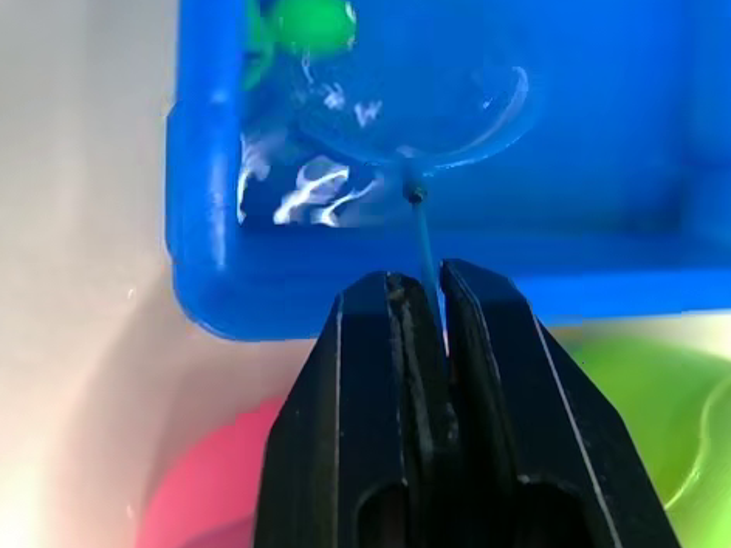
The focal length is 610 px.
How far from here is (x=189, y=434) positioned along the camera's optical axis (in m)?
0.200

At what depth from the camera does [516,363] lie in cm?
6.5

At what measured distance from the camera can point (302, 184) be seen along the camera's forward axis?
0.183 meters

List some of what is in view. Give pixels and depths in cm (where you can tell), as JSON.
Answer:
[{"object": "green fish", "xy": [305, 19], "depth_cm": 17.1}, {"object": "net", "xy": [415, 116]}]

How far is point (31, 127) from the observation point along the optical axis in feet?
0.564

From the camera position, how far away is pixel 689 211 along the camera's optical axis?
23.0 cm

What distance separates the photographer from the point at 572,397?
6.3cm

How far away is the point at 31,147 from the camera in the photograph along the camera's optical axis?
0.173 m

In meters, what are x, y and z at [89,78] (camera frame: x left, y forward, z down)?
(0.080, 0.173, -0.057)

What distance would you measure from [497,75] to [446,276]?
0.135 meters

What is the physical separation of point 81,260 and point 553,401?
0.522ft

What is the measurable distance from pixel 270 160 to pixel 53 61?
0.218 feet

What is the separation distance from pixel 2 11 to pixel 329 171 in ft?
0.329

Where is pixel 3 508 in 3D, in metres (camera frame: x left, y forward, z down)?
(0.107, 0.186, 0.069)

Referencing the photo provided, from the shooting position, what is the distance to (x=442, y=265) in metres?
0.085
